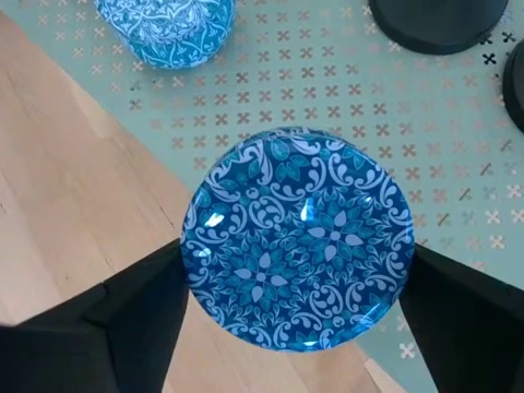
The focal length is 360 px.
Suppose a calibration error shifted a marker from the light blue patterned ball seen at (166, 25) to the round dark-blue floral ball seen at (296, 236). In which direction is the shift, left or right?
Options: left | right
right
Would you be wrong to say the light blue patterned ball seen at (166, 25) is in neither the centre nor the left of the picture?
Options: no | yes
yes
